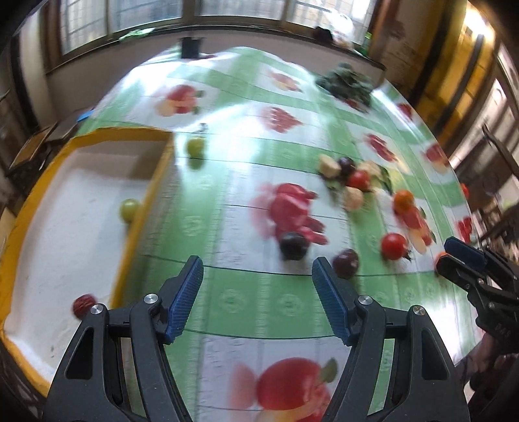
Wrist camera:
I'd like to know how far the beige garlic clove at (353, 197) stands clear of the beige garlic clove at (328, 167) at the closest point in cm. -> 2.9 cm
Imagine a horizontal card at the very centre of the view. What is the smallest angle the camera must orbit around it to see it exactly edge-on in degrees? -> 55 deg
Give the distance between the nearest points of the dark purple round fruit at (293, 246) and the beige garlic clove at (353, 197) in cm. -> 8.0 cm
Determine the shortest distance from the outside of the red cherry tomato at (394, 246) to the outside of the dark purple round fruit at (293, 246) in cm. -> 9.5 cm
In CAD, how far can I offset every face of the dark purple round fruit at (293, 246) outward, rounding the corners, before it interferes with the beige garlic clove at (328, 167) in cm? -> 10.8 cm
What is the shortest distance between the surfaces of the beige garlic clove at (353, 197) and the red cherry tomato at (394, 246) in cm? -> 4.6 cm
